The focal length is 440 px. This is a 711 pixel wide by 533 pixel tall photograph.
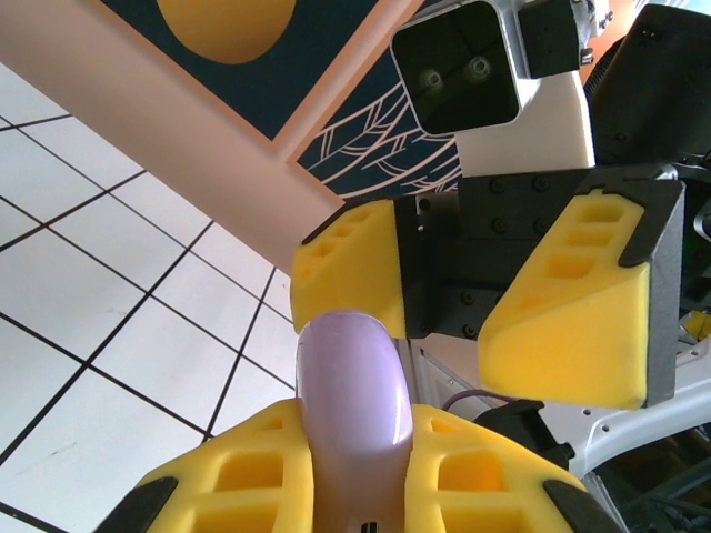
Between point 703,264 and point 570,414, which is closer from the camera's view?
point 703,264

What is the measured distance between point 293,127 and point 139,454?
0.439 meters

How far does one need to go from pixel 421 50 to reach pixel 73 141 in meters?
0.469

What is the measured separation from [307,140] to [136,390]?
394 mm

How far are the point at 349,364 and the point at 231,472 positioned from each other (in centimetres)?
2.6

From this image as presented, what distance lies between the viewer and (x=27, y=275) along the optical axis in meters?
0.323

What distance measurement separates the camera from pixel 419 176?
2.010 ft

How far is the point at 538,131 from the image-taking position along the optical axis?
0.497 ft

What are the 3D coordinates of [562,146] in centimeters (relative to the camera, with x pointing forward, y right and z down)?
(14.9, 7.1, -4.2)

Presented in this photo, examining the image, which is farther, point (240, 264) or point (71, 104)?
point (71, 104)

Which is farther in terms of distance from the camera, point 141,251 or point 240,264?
point 240,264

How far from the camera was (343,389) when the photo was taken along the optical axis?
75mm

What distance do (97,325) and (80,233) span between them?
4.13 inches

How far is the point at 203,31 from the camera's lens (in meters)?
0.543

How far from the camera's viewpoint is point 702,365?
379 millimetres

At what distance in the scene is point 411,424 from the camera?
0.078 metres

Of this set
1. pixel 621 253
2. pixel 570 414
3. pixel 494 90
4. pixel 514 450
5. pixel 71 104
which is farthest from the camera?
pixel 71 104

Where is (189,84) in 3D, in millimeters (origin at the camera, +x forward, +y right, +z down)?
(568, -213, -240)

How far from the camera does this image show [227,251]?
0.537m

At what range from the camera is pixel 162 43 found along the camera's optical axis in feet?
1.800

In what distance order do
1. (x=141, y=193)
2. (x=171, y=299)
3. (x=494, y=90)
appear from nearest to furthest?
(x=494, y=90) → (x=171, y=299) → (x=141, y=193)

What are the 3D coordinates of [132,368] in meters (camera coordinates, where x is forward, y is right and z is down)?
(0.329, -0.166, 0.075)

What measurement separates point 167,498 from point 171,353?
331 millimetres
